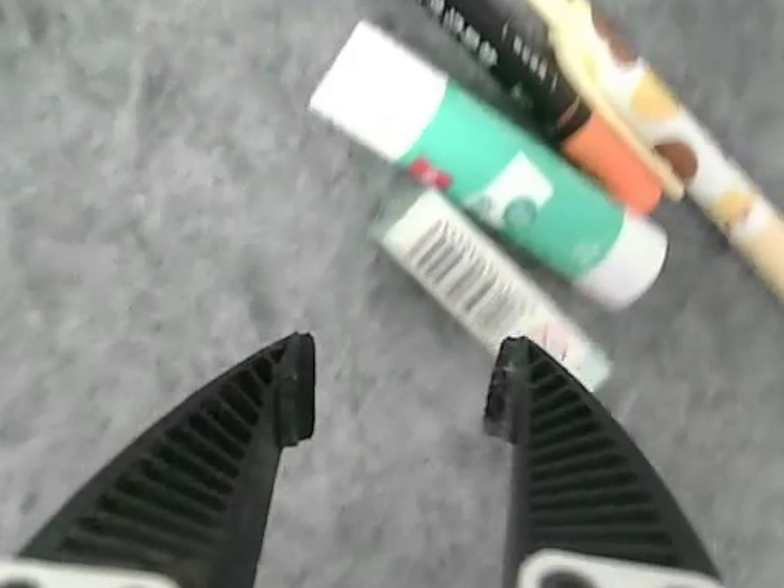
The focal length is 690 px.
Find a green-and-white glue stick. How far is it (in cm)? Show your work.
Pixel: (380, 93)
Edges: (334, 62), (656, 277)
Apparent span = √((656 − 334)² + (277 − 62)²) = 387 px
Real span ≈ 8.5 cm
Depth = focal length × real span / apparent span = 690 × 8.5 / 387 = 15.2 cm
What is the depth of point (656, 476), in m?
0.092
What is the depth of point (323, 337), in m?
0.163
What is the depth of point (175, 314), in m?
0.157
